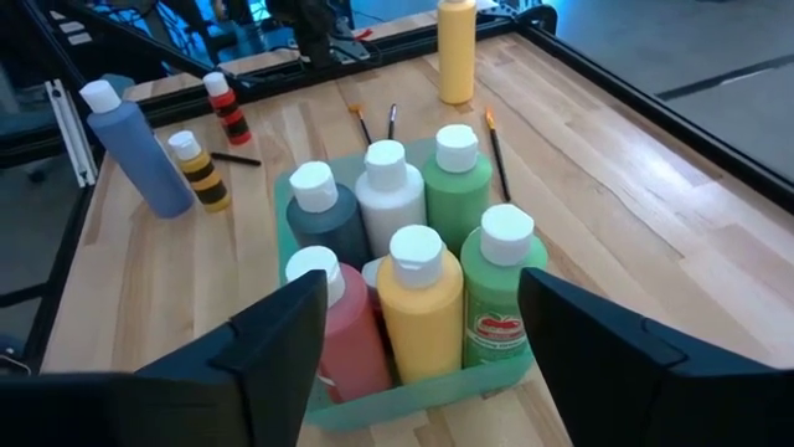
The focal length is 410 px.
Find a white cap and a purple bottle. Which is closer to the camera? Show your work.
White cap: pixel (509, 224), depth ≈ 21.2 cm
Purple bottle: pixel (117, 119), depth ≈ 40.0 cm
Depths: 21.2 < 40.0
Answer: white cap
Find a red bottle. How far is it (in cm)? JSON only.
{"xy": [354, 371], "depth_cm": 24.8}
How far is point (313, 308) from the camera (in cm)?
9.0
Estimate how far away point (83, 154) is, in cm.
56.6
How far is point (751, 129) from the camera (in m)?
1.757
